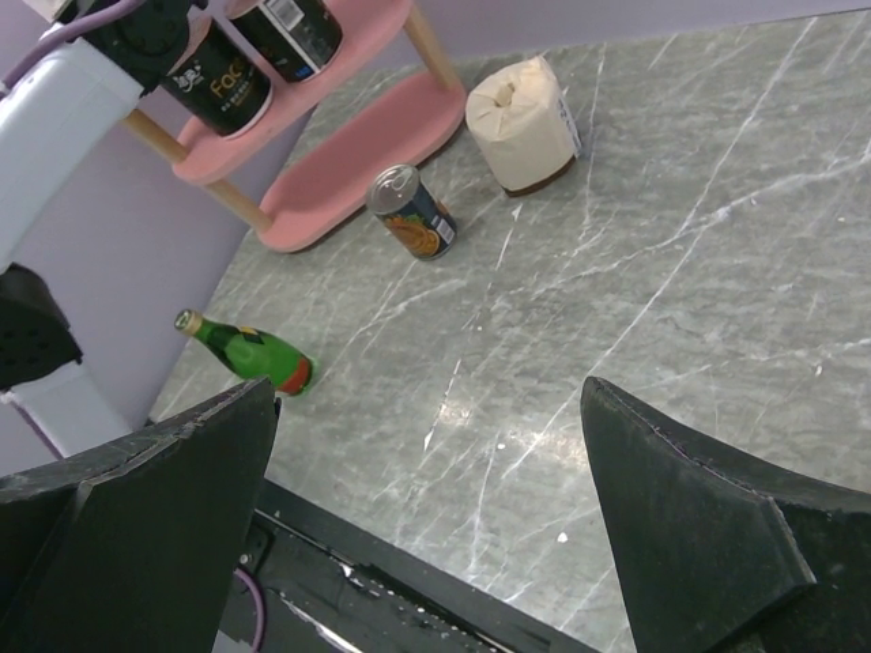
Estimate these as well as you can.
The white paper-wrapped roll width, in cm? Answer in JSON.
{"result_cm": 10.4}
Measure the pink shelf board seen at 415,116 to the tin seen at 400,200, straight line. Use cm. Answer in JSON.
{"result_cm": 25.7}
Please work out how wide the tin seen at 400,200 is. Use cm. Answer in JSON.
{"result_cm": 6.4}
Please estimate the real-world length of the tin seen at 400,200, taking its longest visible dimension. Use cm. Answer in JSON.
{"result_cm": 12.6}
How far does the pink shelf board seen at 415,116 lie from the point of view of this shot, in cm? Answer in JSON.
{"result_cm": 81.0}
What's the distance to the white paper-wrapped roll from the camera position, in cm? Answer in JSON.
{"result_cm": 58.0}
